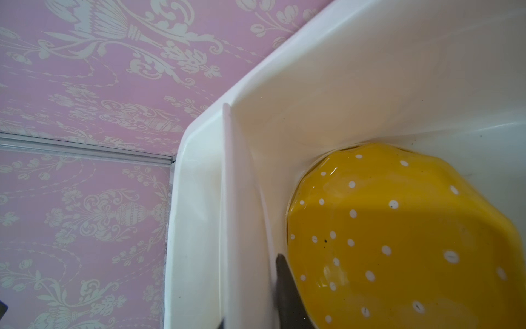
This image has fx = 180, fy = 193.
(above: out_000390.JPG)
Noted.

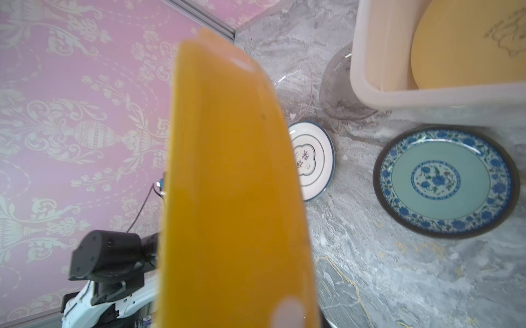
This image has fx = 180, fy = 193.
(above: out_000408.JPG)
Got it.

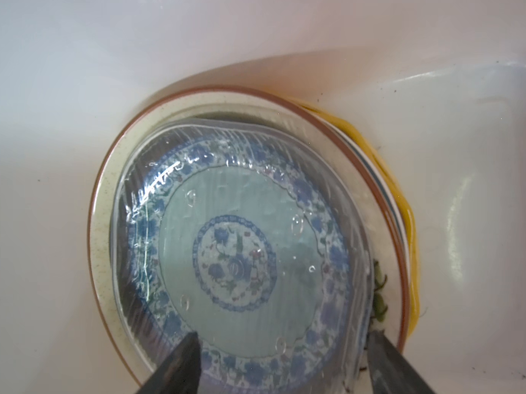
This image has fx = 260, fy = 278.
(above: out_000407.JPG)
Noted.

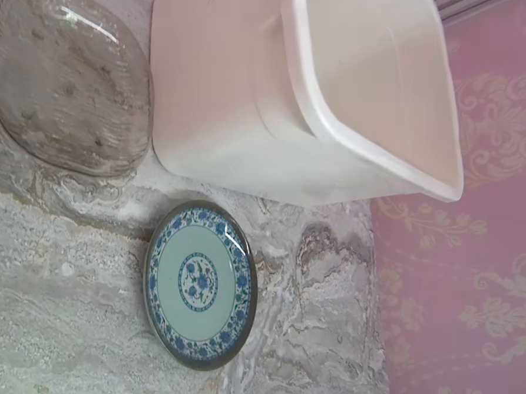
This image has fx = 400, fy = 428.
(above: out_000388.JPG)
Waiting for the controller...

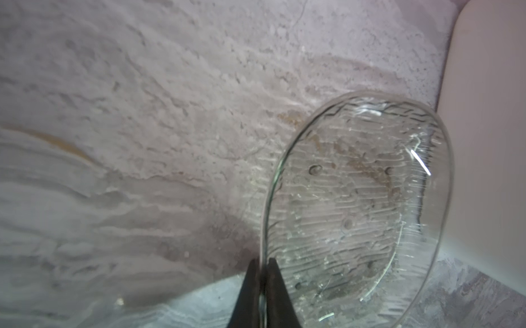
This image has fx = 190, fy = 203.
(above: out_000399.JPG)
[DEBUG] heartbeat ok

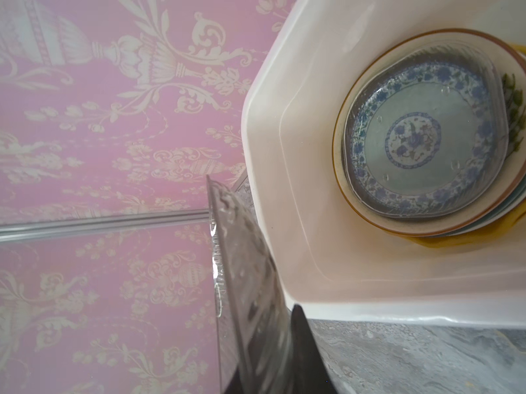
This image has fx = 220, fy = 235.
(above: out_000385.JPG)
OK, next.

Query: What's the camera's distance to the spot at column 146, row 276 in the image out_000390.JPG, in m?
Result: 0.704 meters
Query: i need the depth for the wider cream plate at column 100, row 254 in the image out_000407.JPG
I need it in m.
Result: 0.167 meters
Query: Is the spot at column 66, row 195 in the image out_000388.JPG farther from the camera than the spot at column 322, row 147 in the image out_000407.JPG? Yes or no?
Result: yes
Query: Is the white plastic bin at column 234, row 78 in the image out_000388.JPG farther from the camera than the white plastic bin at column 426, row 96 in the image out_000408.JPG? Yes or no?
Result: yes
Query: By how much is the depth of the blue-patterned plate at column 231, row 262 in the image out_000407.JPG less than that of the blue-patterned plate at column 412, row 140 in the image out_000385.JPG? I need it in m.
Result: 0.067 meters
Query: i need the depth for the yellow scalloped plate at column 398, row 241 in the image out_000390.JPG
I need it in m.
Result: 0.168 meters
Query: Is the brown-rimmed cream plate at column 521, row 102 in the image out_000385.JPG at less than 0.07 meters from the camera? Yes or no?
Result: no
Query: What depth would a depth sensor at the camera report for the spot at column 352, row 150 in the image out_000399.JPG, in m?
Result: 0.116 meters
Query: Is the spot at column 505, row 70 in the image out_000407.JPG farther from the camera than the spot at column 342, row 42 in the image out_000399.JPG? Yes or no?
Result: yes
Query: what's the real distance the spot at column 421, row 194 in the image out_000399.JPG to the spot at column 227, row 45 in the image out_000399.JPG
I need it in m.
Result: 0.175 meters
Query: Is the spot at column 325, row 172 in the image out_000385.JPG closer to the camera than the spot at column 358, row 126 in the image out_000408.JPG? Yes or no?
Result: yes
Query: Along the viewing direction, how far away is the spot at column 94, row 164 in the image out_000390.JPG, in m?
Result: 0.657 meters
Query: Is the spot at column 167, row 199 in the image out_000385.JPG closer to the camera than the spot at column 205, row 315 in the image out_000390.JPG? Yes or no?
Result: no
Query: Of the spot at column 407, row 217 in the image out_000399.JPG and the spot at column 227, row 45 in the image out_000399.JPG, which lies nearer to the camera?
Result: the spot at column 227, row 45 in the image out_000399.JPG
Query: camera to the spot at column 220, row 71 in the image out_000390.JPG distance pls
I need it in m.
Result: 0.322 meters
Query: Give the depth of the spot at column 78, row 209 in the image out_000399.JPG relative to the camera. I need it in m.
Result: 0.068 meters
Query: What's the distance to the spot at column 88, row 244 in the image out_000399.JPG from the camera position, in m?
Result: 0.071 meters
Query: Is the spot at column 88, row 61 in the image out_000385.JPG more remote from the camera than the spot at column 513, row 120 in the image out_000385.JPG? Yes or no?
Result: yes
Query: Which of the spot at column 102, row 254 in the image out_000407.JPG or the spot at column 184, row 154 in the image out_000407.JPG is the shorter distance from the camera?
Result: the spot at column 184, row 154 in the image out_000407.JPG
